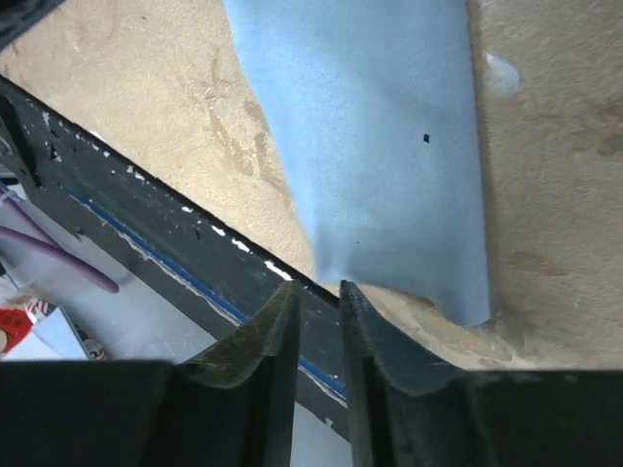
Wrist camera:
**Question:** Measure the straight-line distance from the spot at column 529, row 203 to the spot at column 526, row 221. In millimeters, please.
**Answer:** 5 millimetres

**Question:** At what distance from the camera does the spot at column 257, row 346 appear (millimeters)?
**Answer:** 87 millimetres

**Question:** How far apart are the spot at column 257, row 346 and the spot at column 21, row 173 in real space, point to point (millimeters)?
**Answer:** 303 millimetres

